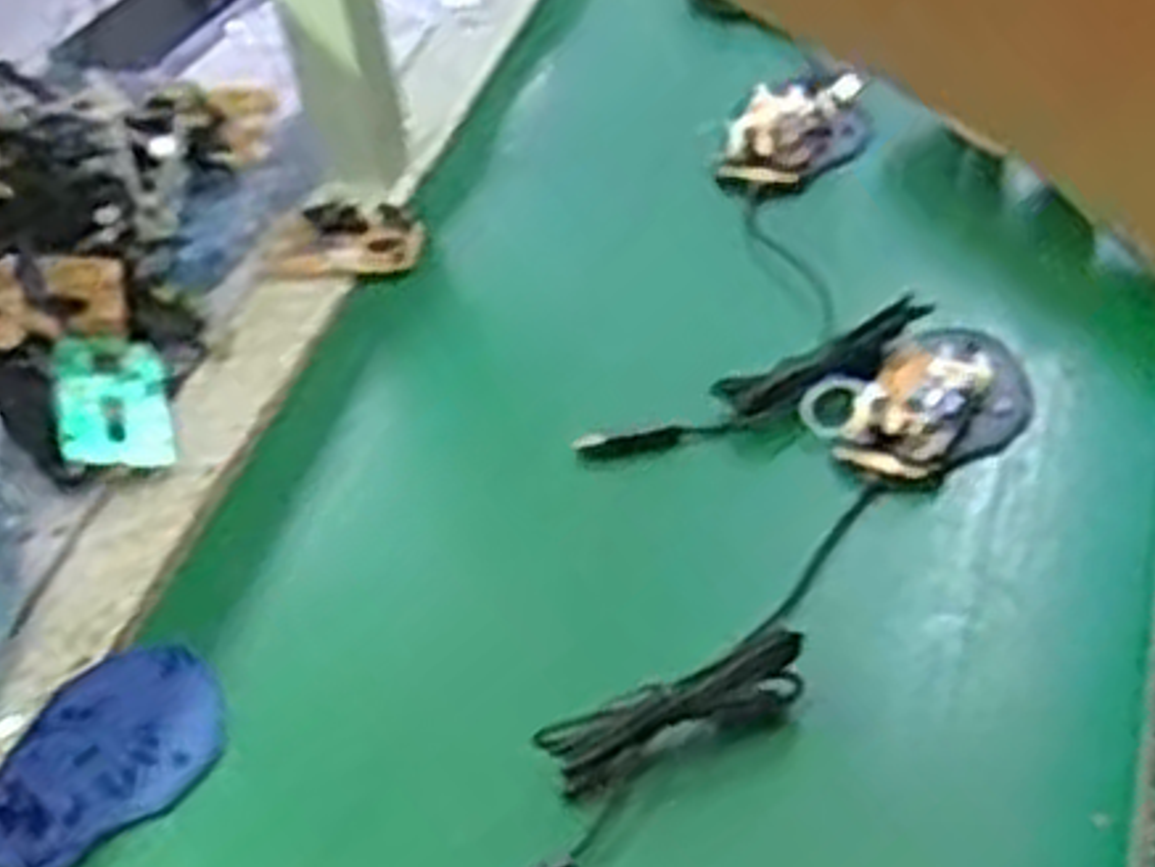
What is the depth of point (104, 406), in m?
0.763
